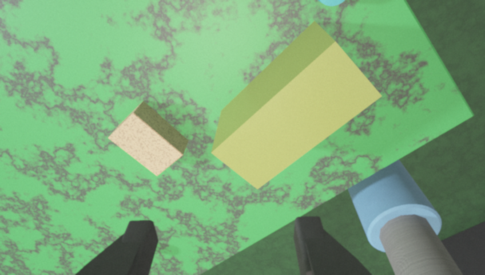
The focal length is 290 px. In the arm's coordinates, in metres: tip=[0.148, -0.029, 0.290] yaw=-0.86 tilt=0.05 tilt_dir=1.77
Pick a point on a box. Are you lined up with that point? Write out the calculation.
Box: pixel (150, 139)
Where the gripper would land: (242, 76)
Gap right in the picture ≈ -0.096 m
Gap up in the picture ≈ -0.055 m
Picture right, in the arm's axes = (cos(yaw), sin(yaw)) = (cos(-0.86), sin(-0.86)) = (0.652, -0.758)
Picture up, in the arm's axes = (-sin(yaw), cos(yaw)) = (0.758, 0.652)
Move = gap right * picture right + gap up * picture up = -0.096 * (0.652, -0.758) + (-0.055) * (0.758, 0.652) = (-0.104, 0.037) m
New position = tip + move = (0.148, -0.029) + (-0.104, 0.037) = (0.044, 0.008) m
Length of the move = sqrt((-0.104)^2 + 0.037^2) = 0.110 m
Lined up (within 0.02 m)? 0.110 >= 0.02, so no
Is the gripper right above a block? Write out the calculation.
Block: pixel (291, 107)
Where the gripper would land: (242, 76)
Gap right in the picture ≈ 0.040 m
Gap up in the picture ≈ 0.005 m (measured in the arm's xy plane; from this camera angle, the point appears below the landing spot)
Picture right, in the arm's axes = (cos(yaw), sin(yaw)) = (cos(-0.86), sin(-0.86)) = (0.652, -0.758)
Picture up, in the arm's axes = (-sin(yaw), cos(yaw)) = (0.758, 0.652)
Move = gap right * picture right + gap up * picture up = 0.040 * (0.652, -0.758) + 0.005 * (0.758, 0.652) = (0.030, -0.027) m
New position = tip + move = (0.148, -0.029) + (0.030, -0.027) = (0.178, -0.056) m
Length of the move = sqrt(0.030^2 + (-0.027)^2) = 0.040 m
Lined up (within 0.02 m)? 0.040 >= 0.02, so no
